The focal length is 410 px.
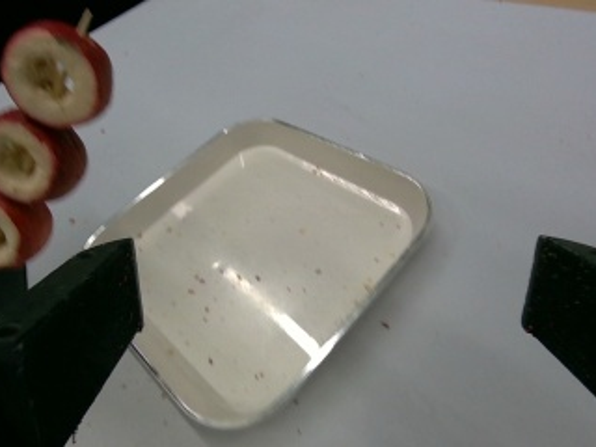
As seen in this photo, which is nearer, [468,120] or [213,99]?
[468,120]

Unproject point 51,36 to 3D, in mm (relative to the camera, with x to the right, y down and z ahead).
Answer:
(-68, -51, 109)

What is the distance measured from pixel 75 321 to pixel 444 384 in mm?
142

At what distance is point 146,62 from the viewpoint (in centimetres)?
40.2

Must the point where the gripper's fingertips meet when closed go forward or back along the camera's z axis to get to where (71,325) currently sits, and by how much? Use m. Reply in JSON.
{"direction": "back", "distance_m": 0.046}

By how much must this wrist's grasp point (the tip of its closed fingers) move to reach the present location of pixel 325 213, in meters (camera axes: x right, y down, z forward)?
(0.007, -0.012, 0.112)

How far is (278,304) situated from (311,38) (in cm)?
26.5

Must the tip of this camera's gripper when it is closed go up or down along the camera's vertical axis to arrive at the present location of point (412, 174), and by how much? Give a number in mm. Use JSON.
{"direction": "up", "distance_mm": 35}

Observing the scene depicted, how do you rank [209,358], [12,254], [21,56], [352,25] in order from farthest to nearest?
[352,25], [209,358], [12,254], [21,56]

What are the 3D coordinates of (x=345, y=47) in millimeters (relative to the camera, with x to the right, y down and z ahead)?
(40, -148, 340)

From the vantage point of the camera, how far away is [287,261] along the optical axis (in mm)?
209

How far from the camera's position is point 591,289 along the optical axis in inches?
2.86

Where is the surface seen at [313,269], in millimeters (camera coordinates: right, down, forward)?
(8, 23, 203)

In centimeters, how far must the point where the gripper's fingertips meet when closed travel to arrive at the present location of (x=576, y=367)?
6.1

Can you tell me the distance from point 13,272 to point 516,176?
239 mm

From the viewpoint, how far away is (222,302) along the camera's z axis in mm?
202

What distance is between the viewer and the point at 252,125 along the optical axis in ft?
0.878

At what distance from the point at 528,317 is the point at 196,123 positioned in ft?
0.912

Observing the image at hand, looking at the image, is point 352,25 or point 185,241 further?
point 352,25

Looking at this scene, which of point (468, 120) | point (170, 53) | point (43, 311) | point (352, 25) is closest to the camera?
point (43, 311)

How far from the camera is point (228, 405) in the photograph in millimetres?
170

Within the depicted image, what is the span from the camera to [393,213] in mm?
216

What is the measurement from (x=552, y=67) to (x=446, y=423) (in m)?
0.242

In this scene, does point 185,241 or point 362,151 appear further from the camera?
point 362,151

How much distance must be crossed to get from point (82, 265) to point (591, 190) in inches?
8.95

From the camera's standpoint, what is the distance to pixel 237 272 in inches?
8.31

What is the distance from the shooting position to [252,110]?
12.17 inches
